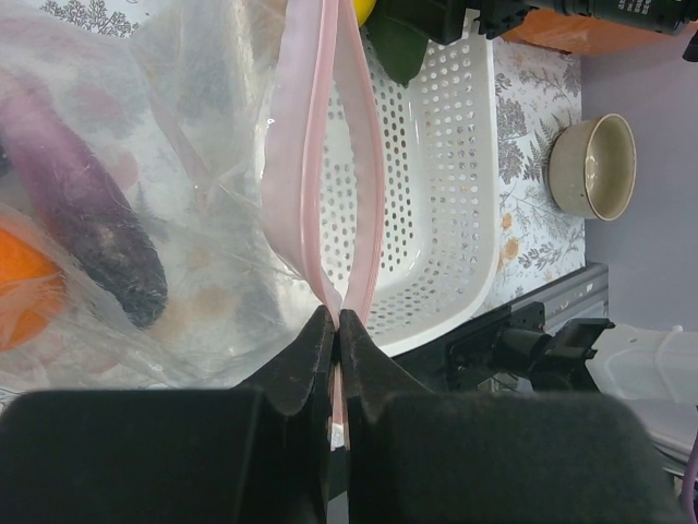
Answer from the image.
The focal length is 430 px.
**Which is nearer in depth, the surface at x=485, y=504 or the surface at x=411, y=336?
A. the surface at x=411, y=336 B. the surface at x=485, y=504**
B

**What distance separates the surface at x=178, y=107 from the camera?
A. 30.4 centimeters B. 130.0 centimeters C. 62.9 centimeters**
A

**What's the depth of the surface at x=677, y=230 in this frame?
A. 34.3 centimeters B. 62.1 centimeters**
B

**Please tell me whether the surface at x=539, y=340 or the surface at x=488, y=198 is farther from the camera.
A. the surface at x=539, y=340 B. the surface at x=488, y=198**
A

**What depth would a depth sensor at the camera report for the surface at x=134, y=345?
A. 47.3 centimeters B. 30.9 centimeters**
B

